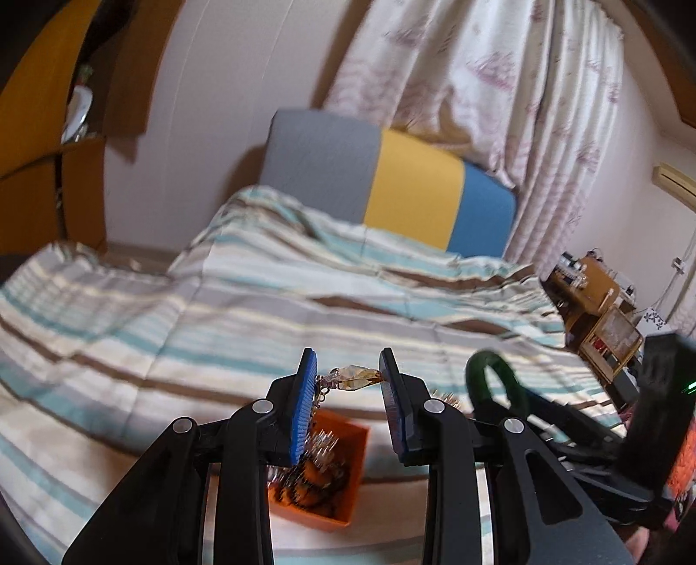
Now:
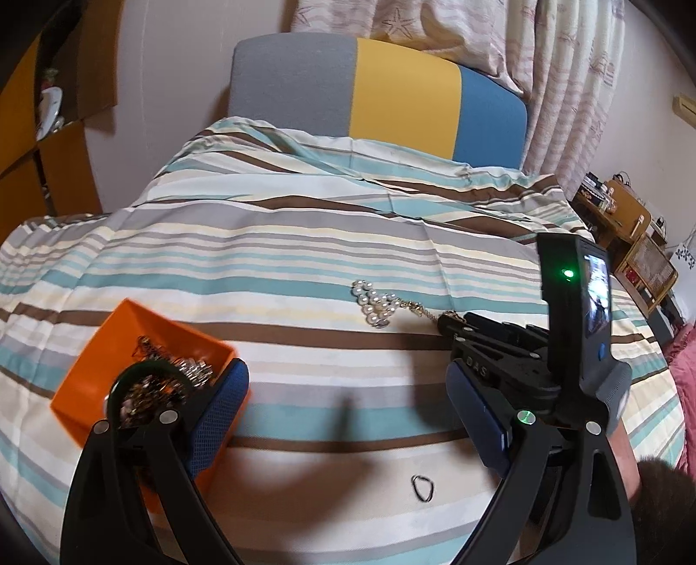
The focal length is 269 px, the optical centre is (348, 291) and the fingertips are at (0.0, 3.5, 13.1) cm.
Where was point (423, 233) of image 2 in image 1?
[435, 337]
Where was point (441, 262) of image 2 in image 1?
[448, 360]
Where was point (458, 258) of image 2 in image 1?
[459, 356]
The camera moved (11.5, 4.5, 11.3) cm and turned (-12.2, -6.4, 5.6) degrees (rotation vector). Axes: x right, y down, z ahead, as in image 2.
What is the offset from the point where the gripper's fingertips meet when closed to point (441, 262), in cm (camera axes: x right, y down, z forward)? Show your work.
Same point in image 1: (448, 360)
Lens distortion: too large to triangulate
Depth ~ 30.5 cm
Right of the camera ~ 11.1 cm
Down from the camera ~ -3.5 cm
Offset = (right, down, depth) - fingertips = (11.1, -3.5, 30.5) - (0.0, 3.5, 13.1) = (11.1, -7.0, 17.4) cm
Is that point where the fingertips would close? no
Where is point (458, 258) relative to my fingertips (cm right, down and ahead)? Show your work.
Same point in image 1: (459, 356)
Lens distortion: too large to triangulate
Depth ~ 32.0 cm
Right of the camera ~ 14.1 cm
Down from the camera ~ -4.2 cm
Offset = (right, down, depth) - fingertips = (14.1, -4.2, 32.0) - (0.0, 3.5, 13.1) = (14.1, -7.7, 18.9) cm
Is that point where the fingertips would close? no
